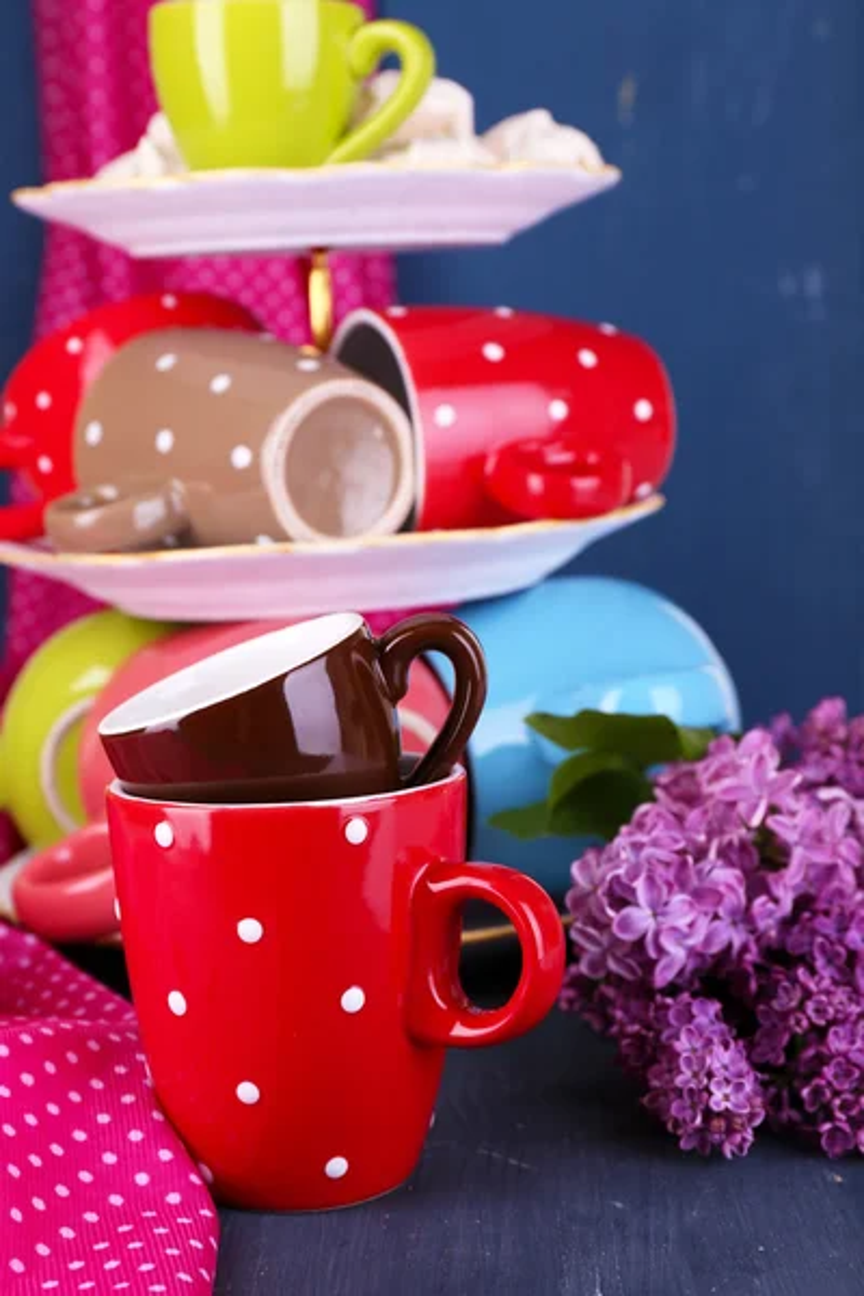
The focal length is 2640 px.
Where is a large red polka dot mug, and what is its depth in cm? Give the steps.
Location: (312, 981)
Endpoints: (264, 1206), (351, 800)
Span in pixels = √((351 − 264)² + (1206 − 800)²) = 415 px
True span ≈ 10.0 cm
Distance from the camera = focal length × true span ÷ span in pixels = 2640 × 10.0 ÷ 415 = 63.6 cm
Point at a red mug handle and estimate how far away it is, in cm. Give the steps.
Location: (443, 953)
Endpoints: (463, 1046), (495, 865)
Span in pixels = √((495 − 463)² + (1046 − 865)²) = 184 px
True span ≈ 4.5 cm
Distance from the camera = focal length × true span ÷ span in pixels = 2640 × 4.5 ÷ 184 = 64.6 cm
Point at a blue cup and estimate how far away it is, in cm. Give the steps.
Location: (571, 679)
Endpoints: (471, 856), (659, 597)
Span in pixels = √((659 − 471)² + (856 − 597)²) = 320 px
True span ≈ 9.9 cm
Distance from the camera = focal length × true span ÷ span in pixels = 2640 × 9.9 ÷ 320 = 81.7 cm
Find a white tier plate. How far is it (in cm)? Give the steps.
Location: (316, 206)
Endpoints: (18, 206), (618, 180)
Span in pixels = √((618 − 18)² + (206 − 180)²) = 601 px
True span ≈ 18.1 cm
Distance from the camera = focal length × true span ÷ span in pixels = 2640 × 18.1 ÷ 601 = 79.5 cm
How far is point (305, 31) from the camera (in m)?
0.788
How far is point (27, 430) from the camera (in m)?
0.851
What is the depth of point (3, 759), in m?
0.847
